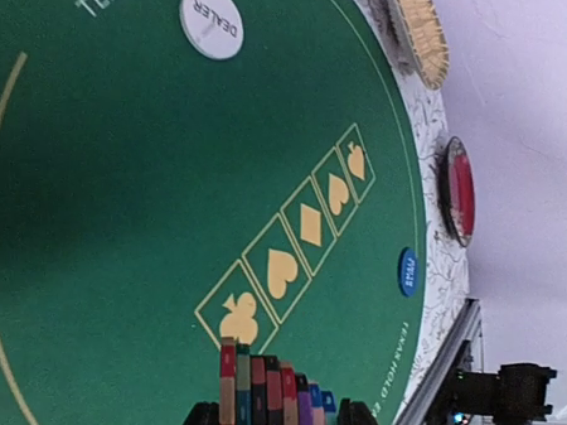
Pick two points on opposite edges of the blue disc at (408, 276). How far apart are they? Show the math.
True size ≈ 5.1 cm
Opposite edges: (408, 247), (408, 296)
Apparent size = 296 − 247 = 49 px
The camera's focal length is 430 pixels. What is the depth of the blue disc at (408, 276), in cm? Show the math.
Depth = focal length × true size ÷ apparent size = 430 × 5.1 ÷ 49 = 44.8 cm
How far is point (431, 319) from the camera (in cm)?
48.7
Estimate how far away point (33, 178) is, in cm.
14.8
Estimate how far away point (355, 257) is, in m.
0.339
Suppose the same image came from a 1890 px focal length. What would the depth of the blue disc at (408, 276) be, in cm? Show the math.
Depth = focal length × true size ÷ apparent size = 1890 × 5.1 ÷ 49 = 196.7 cm
